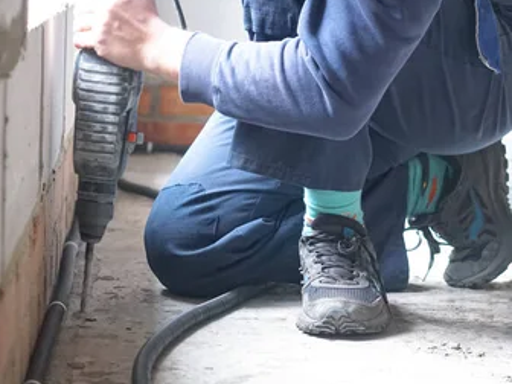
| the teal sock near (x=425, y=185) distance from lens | 225.1 cm |
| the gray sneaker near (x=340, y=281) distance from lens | 203.0 cm |
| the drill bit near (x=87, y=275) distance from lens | 203.7 cm |
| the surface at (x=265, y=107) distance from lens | 191.9 cm |
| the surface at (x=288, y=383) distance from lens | 184.3 cm |
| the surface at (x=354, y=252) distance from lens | 207.3 cm |
